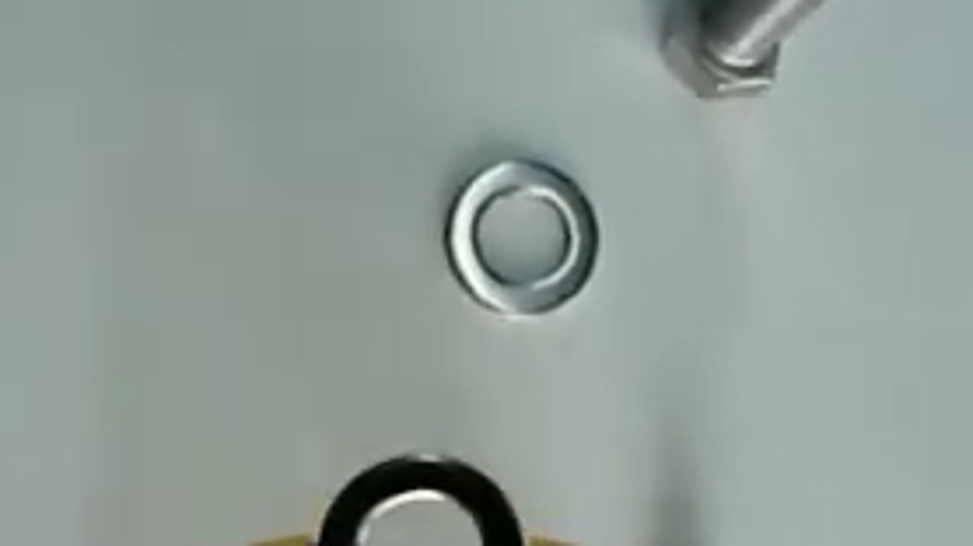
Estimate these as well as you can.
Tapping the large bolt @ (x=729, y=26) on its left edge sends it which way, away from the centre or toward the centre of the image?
Away from the centre
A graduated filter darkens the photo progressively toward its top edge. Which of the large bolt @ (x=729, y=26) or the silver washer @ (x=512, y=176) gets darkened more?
The large bolt
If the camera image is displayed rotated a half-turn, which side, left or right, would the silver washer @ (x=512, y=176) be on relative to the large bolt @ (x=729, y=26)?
Right
